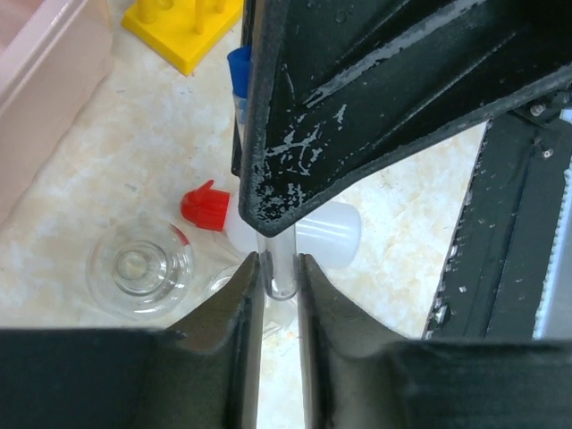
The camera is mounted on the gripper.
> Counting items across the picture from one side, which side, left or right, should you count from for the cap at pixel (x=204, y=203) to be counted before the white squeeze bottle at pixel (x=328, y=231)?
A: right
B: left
B
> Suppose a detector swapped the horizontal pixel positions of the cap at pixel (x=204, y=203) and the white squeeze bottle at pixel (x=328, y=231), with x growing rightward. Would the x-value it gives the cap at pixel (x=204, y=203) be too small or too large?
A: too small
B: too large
B
